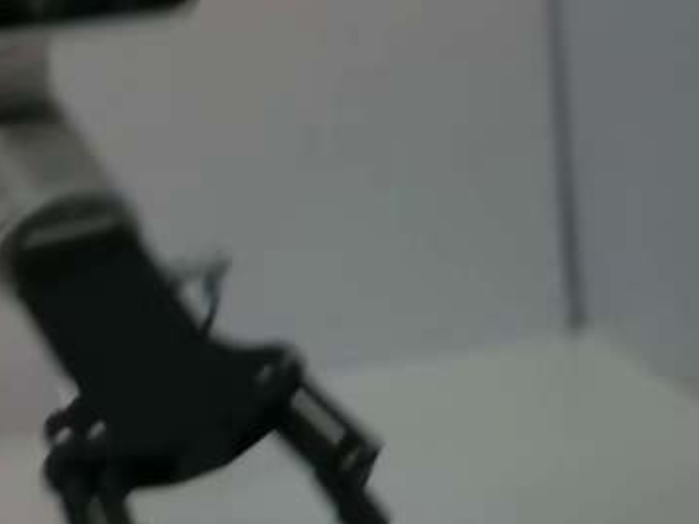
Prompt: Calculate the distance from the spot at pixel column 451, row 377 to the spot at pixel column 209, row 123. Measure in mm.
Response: About 258 mm.

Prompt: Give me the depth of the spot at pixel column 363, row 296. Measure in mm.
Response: About 936 mm.

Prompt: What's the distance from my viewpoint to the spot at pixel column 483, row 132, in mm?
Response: About 925 mm.

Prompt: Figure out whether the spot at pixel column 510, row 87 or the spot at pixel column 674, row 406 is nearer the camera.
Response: The spot at pixel column 674, row 406.

